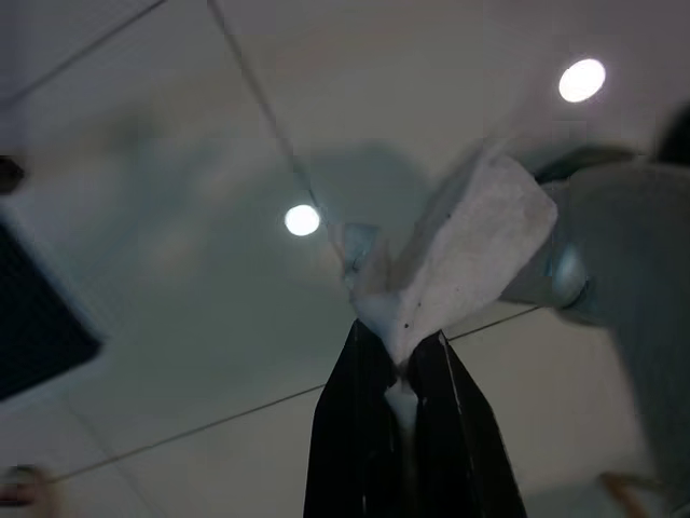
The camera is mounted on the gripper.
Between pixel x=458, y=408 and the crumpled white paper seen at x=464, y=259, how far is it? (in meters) About 0.029 meters apart.
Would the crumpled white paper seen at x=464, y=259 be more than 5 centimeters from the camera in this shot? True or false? true
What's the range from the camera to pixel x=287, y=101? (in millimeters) 607 millimeters, roughly.
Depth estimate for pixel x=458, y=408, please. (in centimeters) 7.3 centimeters from the camera.
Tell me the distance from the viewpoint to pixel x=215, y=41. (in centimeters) Around 58.4 centimeters.
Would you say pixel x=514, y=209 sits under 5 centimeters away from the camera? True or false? false
